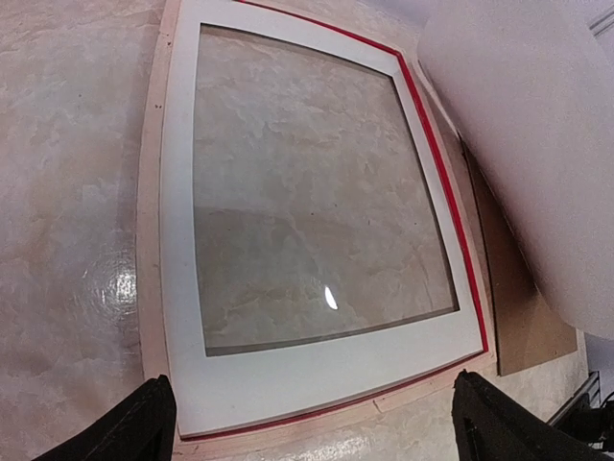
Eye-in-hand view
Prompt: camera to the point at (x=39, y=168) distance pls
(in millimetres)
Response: Approx. 188 millimetres

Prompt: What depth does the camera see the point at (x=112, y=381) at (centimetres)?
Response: Approx. 17.3 centimetres

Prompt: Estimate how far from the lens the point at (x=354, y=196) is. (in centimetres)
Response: Approx. 31.4 centimetres

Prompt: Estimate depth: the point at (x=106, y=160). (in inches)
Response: Approx. 8.5 inches

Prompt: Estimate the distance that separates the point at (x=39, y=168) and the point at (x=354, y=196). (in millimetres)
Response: Approx. 268 millimetres

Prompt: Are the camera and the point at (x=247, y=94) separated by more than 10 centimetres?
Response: Yes

